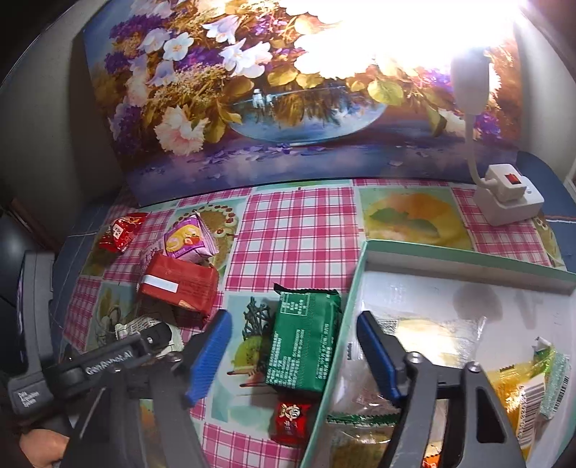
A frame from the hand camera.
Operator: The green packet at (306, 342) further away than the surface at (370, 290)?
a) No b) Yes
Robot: a) No
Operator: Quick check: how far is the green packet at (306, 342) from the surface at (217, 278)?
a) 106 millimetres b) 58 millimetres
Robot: a) 106 millimetres
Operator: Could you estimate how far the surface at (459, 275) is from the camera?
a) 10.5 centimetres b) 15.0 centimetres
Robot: b) 15.0 centimetres
